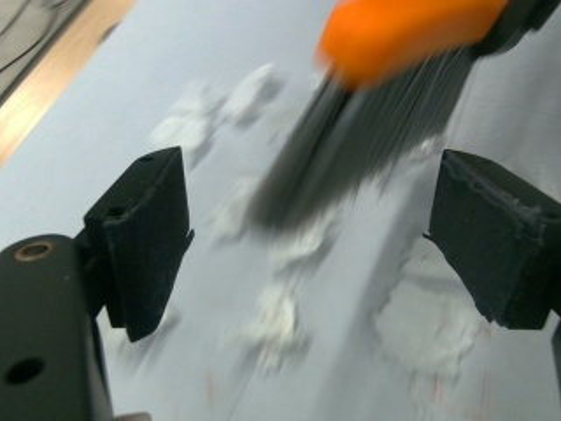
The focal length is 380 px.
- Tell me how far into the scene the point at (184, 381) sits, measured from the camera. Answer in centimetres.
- 23.1 centimetres, roughly.
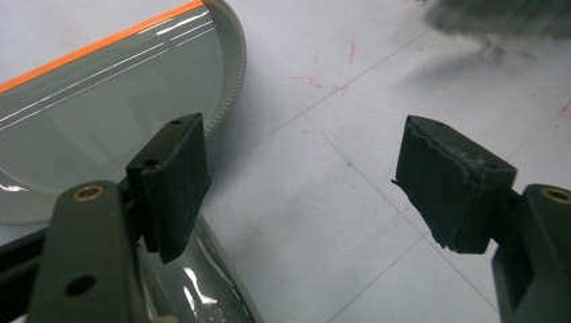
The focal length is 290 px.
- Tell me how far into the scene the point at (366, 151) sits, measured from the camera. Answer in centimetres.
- 16.2 centimetres, roughly.
